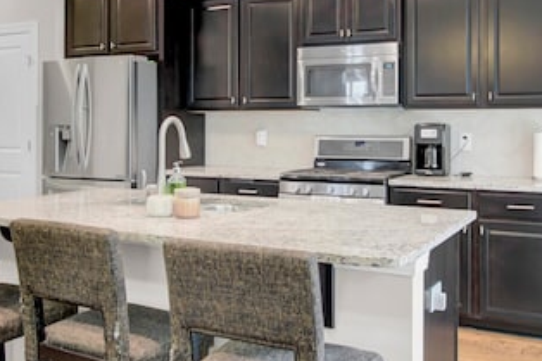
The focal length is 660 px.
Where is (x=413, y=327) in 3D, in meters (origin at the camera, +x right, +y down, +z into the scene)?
(0.43, 0.44, 2.04)

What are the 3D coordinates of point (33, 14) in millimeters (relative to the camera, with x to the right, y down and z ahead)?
(-2041, -1427, 5530)

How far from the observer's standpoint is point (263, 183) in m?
4.72

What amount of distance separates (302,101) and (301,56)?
0.32 metres

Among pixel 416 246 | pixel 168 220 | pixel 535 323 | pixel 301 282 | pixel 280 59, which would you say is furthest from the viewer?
pixel 280 59

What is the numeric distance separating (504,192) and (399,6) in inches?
55.0

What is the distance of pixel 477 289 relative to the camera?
4.00m

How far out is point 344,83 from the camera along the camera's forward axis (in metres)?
4.51

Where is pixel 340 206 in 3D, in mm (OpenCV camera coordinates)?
(299, 107, 2820)

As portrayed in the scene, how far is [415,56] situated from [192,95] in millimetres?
1863

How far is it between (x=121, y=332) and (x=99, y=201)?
1175 millimetres

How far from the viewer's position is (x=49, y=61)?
537 cm

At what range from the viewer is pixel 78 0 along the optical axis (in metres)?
5.41

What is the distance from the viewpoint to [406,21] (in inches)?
171

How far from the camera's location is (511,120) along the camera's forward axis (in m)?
4.38

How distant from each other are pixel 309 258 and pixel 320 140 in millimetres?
3498

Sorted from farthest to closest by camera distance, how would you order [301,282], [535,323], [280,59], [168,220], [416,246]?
[280,59], [535,323], [168,220], [416,246], [301,282]

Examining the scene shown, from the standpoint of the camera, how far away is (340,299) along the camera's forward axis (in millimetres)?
2128

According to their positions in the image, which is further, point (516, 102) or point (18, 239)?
point (516, 102)

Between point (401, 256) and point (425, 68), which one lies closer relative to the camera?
point (401, 256)

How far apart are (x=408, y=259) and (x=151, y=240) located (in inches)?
31.0

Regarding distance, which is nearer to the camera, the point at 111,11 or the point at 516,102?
the point at 516,102

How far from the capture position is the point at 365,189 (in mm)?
4278
